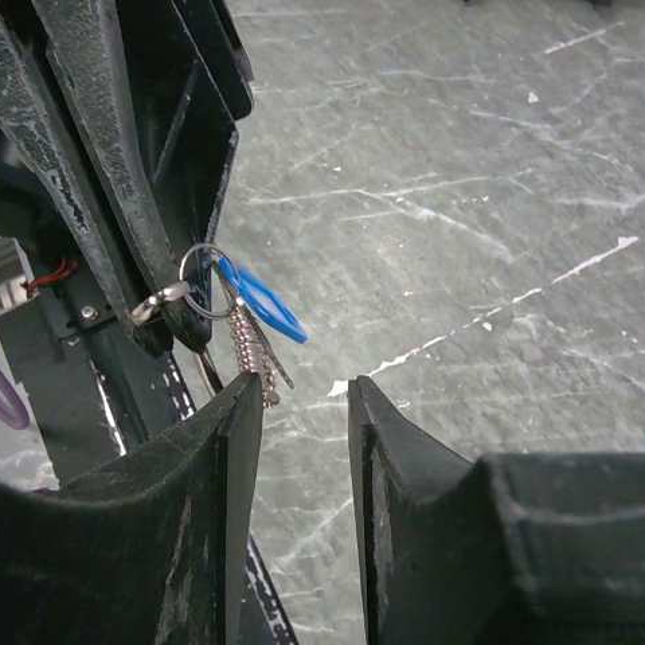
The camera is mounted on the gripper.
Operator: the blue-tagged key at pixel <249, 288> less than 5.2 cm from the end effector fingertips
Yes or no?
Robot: yes
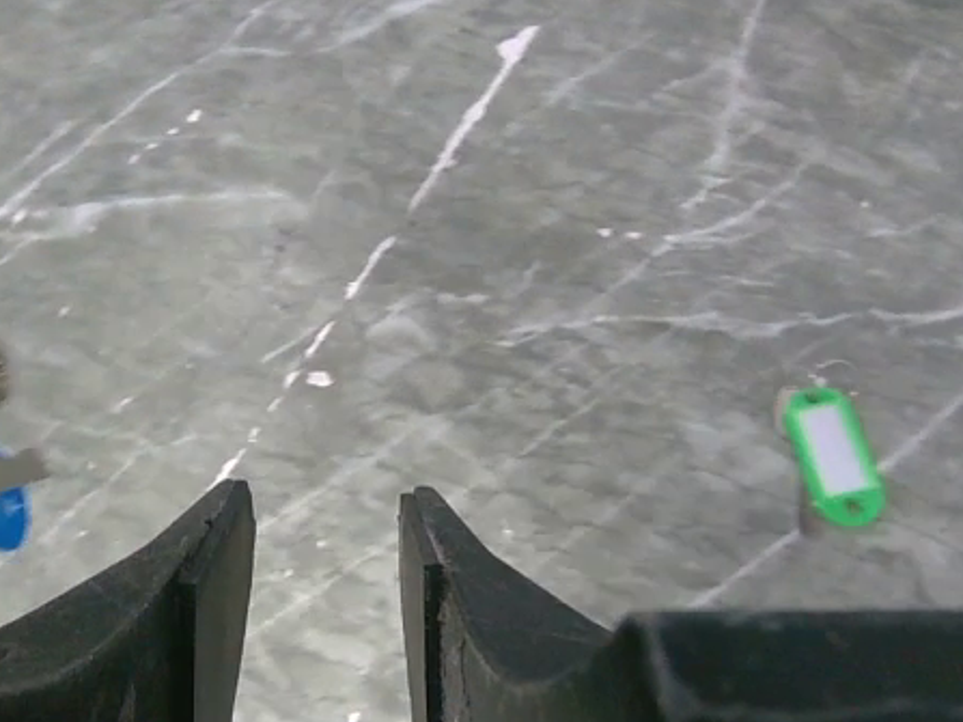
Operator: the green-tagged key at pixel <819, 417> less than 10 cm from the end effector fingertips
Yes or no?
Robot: no
